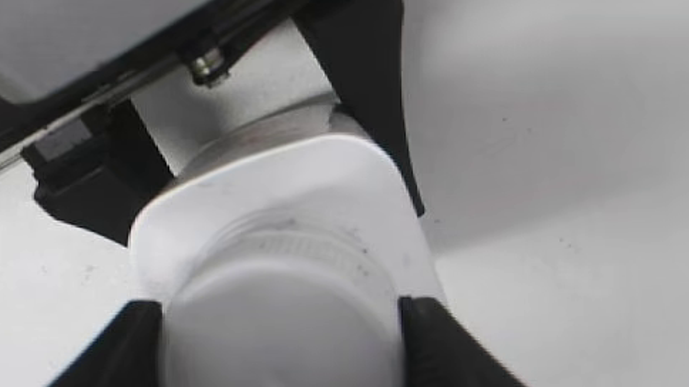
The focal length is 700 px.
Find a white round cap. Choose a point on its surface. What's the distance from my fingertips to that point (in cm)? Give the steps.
Where the fingertips would meet: pixel (282, 350), depth ≈ 12.1 cm
White round cap: pixel (281, 350), depth ≈ 10.1 cm
Forward = object depth − fingertip depth = 10.1 − 12.1 = -2.0 cm
Right of the fingertips ≈ 0.0 cm
Down from the fingertips ≈ -0.4 cm
Total distance = √(forward² + right² + down²) = √((-2.0)² + 0.0² + (-0.4)²) = 2.0 cm
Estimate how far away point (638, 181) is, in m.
0.225
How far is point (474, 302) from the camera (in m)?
0.237
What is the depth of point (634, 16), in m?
0.215
